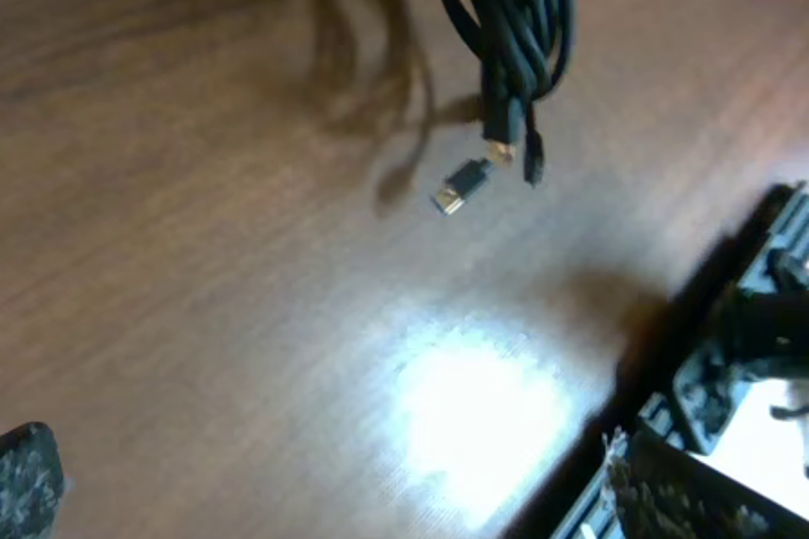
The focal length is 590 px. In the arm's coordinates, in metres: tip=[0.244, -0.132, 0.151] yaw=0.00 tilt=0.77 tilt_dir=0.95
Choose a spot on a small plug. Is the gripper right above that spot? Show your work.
Small plug: pixel (463, 182)
Spot straight below the gripper: (147, 385)
Gap right in the image ≈ 0.171 m
Gap up in the image ≈ 0.111 m
Image right, in the arm's axes = (cos(yaw), sin(yaw)) = (cos(0.00), sin(0.00)) = (1.000, 0.000)
Image up, in the arm's axes = (-sin(yaw), cos(yaw)) = (0.000, 1.000)
Move = gap right × image right + gap up × image up = 0.171 × (1.000, 0.000) + 0.111 × (0.000, 1.000) = (0.171, 0.111) m
New position = tip + move = (0.244, -0.132) + (0.171, 0.111) = (0.415, -0.021) m
Length of the move = √(0.171² + 0.111²) = 0.204 m
Lined up (within 0.02 m)? 0.204 ≥ 0.02, so no
